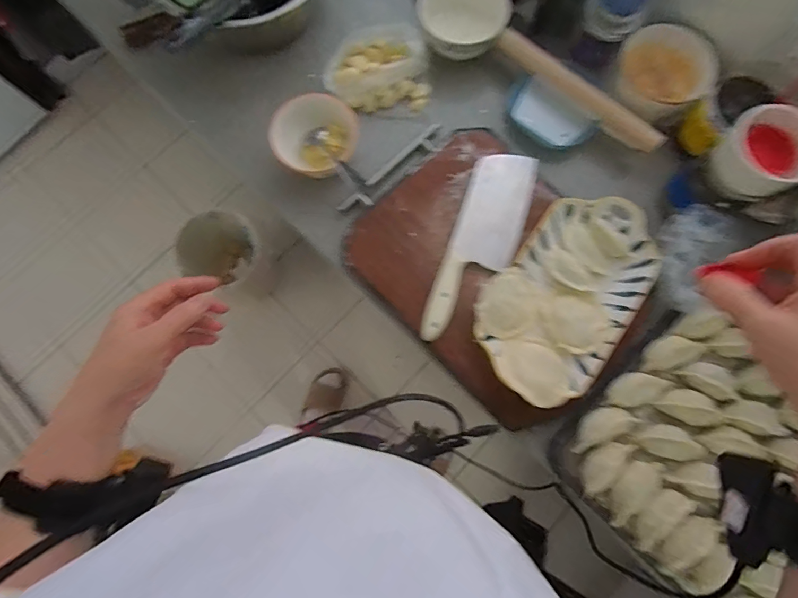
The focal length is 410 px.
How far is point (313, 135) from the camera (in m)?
0.564
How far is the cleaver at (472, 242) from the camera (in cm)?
57.1
